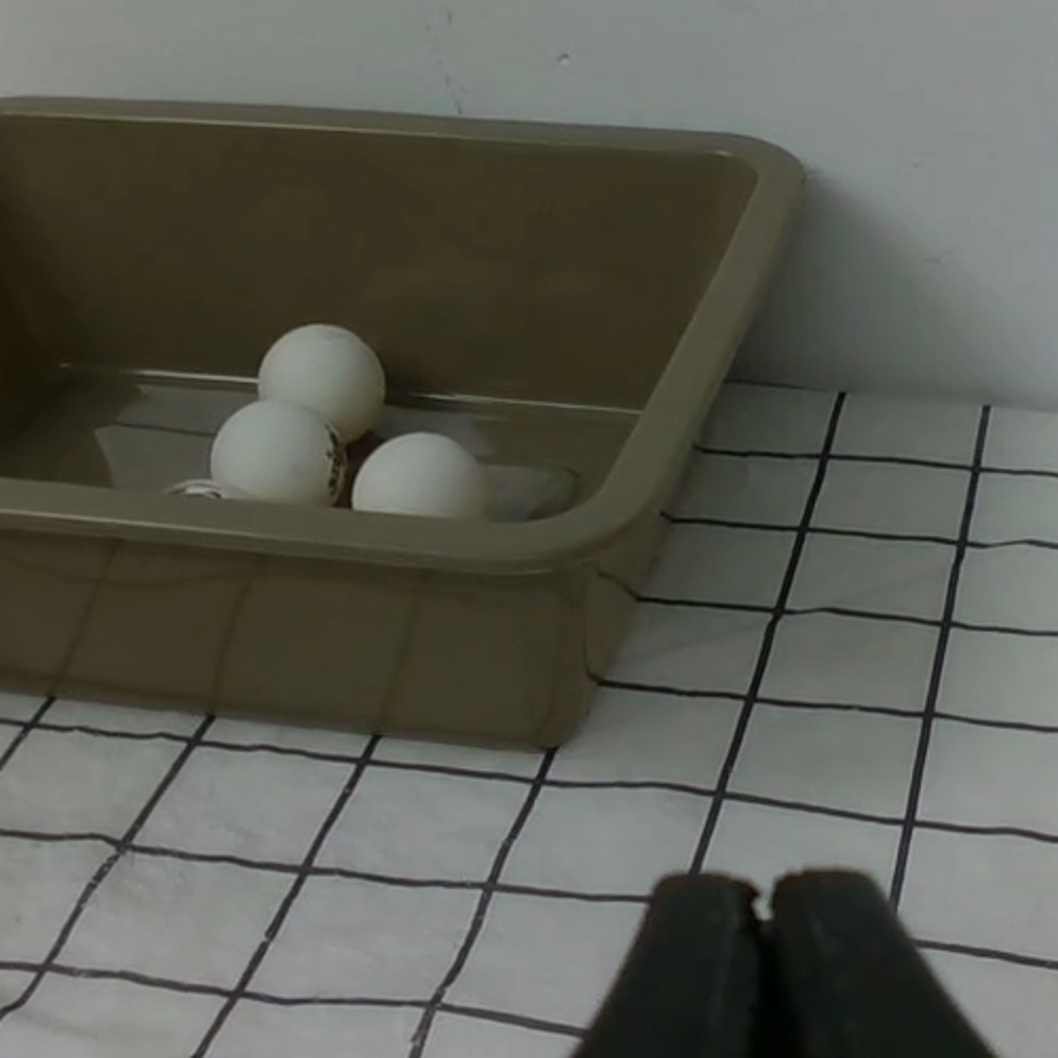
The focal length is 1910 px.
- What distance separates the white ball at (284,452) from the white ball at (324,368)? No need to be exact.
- 5 cm.
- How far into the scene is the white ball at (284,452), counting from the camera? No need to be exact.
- 57 cm.
